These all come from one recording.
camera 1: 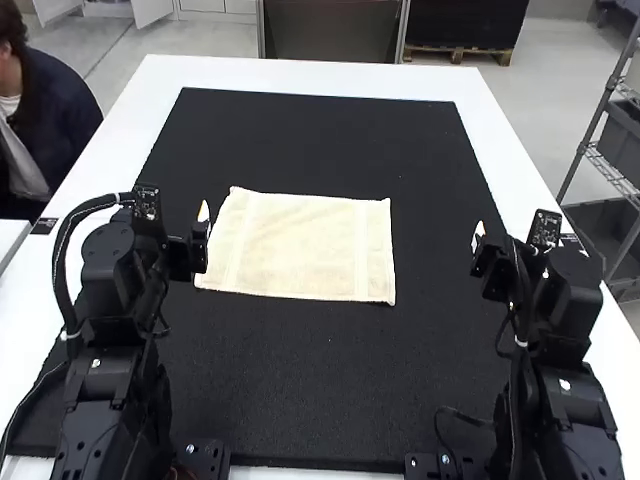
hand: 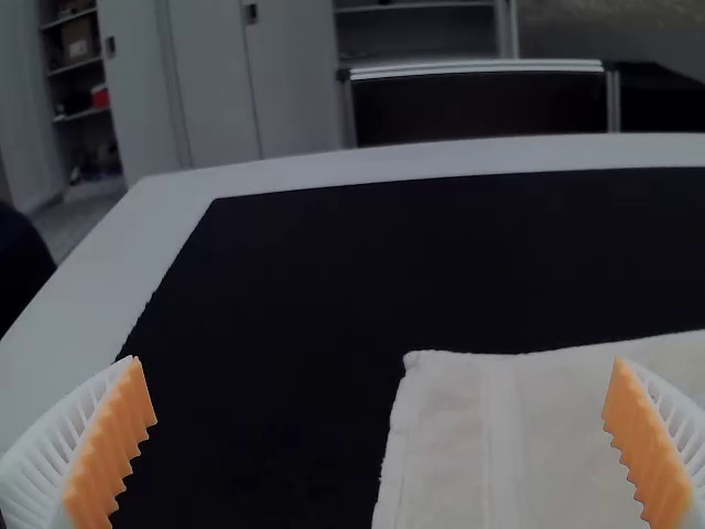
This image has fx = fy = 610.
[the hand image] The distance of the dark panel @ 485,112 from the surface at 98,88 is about 3.0 m.
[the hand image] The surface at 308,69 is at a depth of 3.3 m.
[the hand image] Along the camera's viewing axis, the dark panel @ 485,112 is 1.6 m out.
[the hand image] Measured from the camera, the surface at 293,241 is 0.7 m away.
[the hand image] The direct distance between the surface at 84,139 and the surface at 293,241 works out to 3.9 m.
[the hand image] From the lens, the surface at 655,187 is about 0.8 m away.
